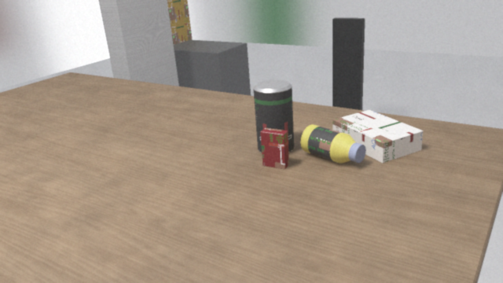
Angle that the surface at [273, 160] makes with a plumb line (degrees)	0
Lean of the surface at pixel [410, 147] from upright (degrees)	0
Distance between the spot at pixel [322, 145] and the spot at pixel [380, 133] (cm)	10.4
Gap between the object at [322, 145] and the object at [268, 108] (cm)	2.1
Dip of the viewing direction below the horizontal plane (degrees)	23
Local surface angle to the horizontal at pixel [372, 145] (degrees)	90
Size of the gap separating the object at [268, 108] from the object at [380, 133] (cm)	8.2
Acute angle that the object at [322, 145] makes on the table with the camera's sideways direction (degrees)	46
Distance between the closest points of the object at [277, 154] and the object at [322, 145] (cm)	3.9
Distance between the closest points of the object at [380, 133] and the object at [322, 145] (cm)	2.4
